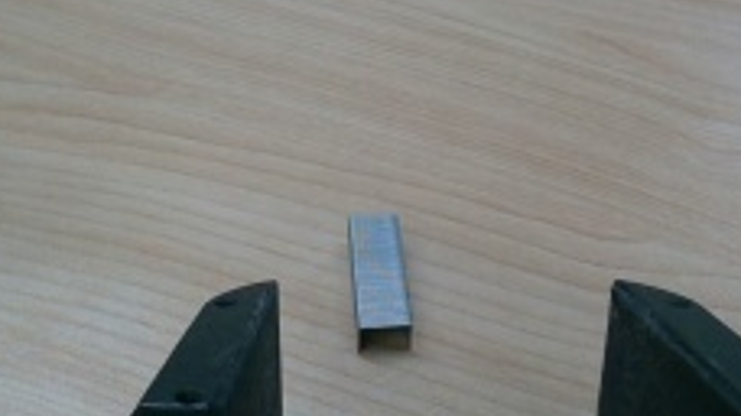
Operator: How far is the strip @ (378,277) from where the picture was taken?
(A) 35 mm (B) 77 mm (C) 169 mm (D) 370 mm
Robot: C
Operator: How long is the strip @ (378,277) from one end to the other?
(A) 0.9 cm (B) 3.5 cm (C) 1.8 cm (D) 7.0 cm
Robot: B
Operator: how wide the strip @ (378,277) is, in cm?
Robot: 1.4 cm
